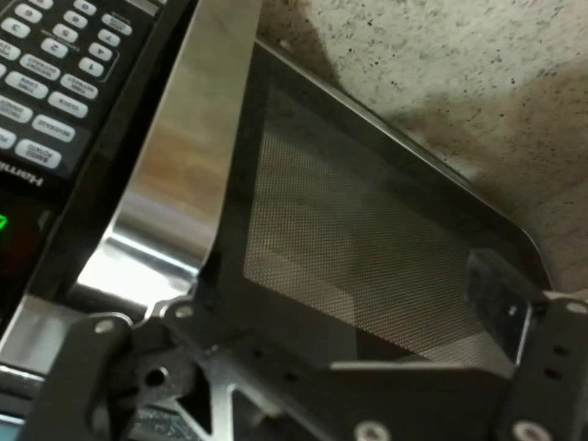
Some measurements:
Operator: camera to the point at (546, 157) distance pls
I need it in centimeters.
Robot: 42.1 centimeters
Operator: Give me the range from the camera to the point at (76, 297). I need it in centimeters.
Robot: 16.1 centimeters
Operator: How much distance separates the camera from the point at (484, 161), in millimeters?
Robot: 427 millimeters
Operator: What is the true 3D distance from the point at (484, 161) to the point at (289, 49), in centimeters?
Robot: 21.0 centimeters
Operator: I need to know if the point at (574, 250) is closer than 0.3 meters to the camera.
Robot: No
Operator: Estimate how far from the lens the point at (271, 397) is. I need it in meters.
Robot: 0.080 meters
